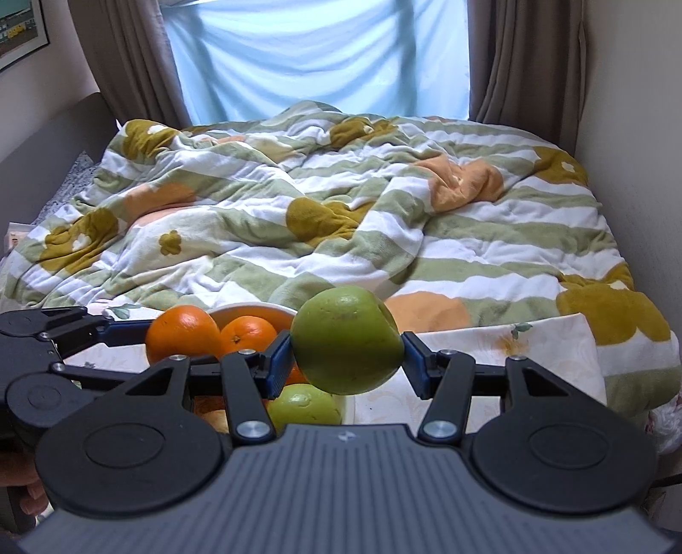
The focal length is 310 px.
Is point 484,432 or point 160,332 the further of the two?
point 160,332

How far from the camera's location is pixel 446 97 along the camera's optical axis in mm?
1169

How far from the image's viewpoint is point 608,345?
319mm

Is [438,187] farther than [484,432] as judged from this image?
Yes

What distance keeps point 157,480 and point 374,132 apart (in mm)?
1033

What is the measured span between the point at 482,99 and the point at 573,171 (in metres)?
0.496

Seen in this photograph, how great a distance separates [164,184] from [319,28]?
0.864m

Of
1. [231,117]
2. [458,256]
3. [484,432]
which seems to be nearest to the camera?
[484,432]

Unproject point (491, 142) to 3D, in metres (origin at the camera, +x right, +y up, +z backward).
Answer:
(0.451, 0.366, -0.857)

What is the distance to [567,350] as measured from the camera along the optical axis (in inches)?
9.17

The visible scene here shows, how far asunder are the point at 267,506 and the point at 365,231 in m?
0.532

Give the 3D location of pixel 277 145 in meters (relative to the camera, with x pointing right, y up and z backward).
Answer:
(-0.202, 0.347, -0.895)

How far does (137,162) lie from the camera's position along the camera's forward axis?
0.860 meters

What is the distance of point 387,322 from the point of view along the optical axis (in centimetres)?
12.0

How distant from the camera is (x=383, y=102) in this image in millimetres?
1227

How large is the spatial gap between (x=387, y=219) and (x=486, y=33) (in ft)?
2.824

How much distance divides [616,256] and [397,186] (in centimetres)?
50.1

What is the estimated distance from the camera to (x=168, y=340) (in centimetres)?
17.1

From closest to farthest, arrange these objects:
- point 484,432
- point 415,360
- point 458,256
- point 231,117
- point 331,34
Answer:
point 484,432
point 415,360
point 458,256
point 331,34
point 231,117

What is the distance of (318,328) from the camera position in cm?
11.4

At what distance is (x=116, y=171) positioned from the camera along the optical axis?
852mm

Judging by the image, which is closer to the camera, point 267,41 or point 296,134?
point 296,134

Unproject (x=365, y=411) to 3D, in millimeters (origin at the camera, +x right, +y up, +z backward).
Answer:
(17, -121, -237)
